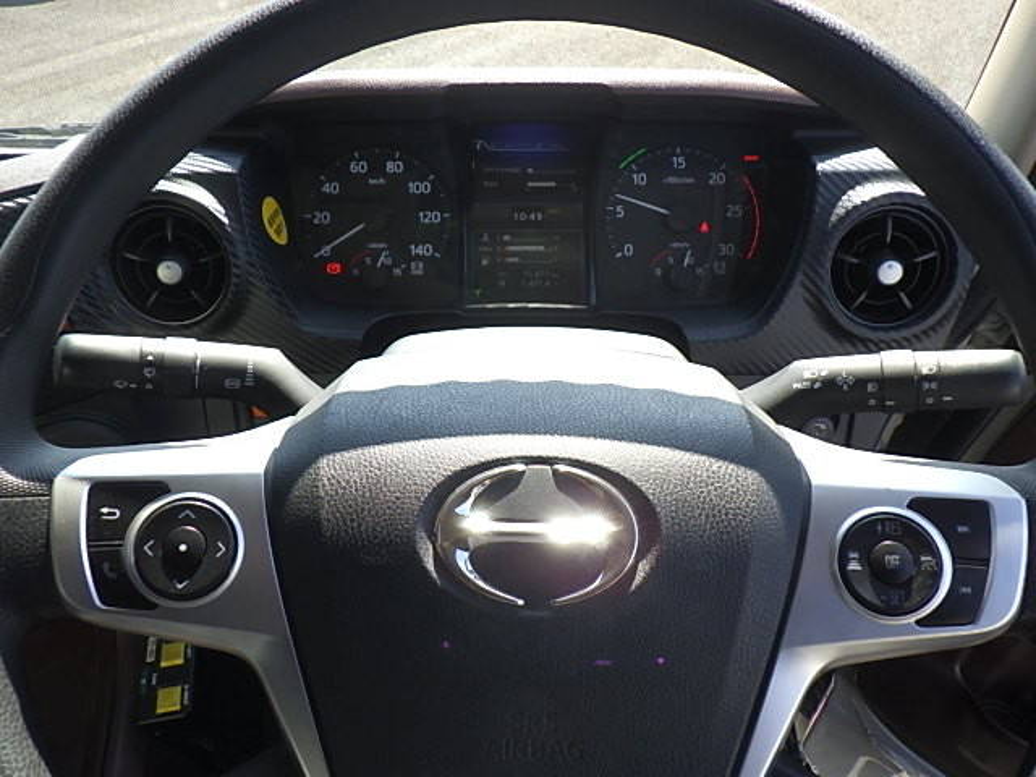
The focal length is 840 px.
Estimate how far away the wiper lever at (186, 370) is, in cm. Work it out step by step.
Edges: (52, 353), (321, 389)
True size: about 12.1 cm
Size in pixels = sqrt((321 - 52)^2 + (389 - 353)^2) = 271 px
Depth = focal length * true size / size in pixels = 840 * 12.1 / 271 = 37.5 cm
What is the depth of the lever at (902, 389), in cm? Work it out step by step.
Edges: (748, 400), (1025, 369)
True size: about 12.5 cm
Size in pixels = sqrt((1025 - 748)^2 + (400 - 369)^2) = 279 px
Depth = focal length * true size / size in pixels = 840 * 12.5 / 279 = 37.6 cm
